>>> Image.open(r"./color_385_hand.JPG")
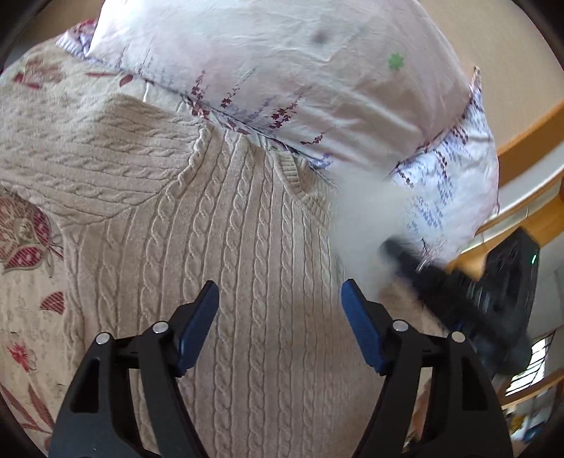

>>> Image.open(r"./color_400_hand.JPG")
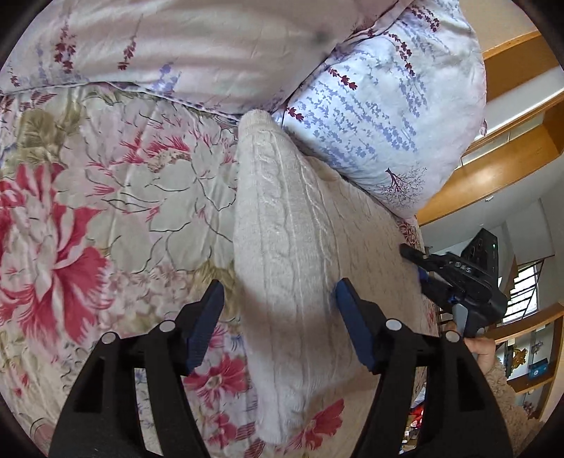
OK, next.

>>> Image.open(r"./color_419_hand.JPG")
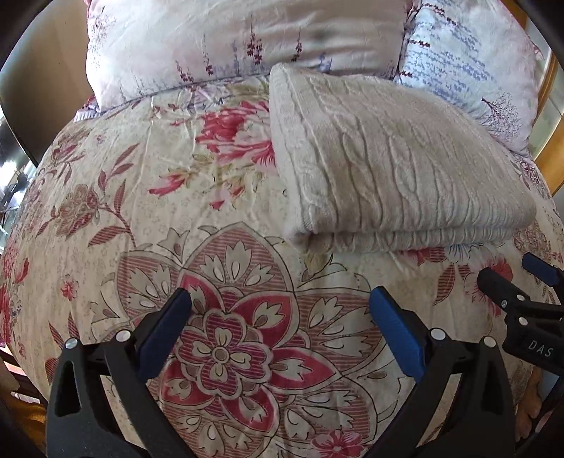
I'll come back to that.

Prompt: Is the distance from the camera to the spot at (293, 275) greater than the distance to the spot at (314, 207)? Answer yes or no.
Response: yes

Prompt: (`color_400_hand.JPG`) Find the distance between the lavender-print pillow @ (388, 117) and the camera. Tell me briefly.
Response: The camera is separated from the lavender-print pillow @ (388, 117) by 8 in.

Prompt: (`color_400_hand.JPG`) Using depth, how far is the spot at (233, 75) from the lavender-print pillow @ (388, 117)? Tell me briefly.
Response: Between the spot at (233, 75) and the lavender-print pillow @ (388, 117), the distance is 7 in.

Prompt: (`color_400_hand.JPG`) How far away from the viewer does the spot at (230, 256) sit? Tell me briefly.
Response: From the lens, the spot at (230, 256) is about 6 in away.

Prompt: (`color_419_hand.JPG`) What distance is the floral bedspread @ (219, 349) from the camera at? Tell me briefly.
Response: Relative to the camera, the floral bedspread @ (219, 349) sits at a depth of 4 in.

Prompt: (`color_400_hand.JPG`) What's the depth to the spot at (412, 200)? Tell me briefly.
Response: The distance between the lens and the spot at (412, 200) is 13 in.

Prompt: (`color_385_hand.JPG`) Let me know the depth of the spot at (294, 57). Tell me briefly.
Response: The spot at (294, 57) has a depth from the camera of 6 in.

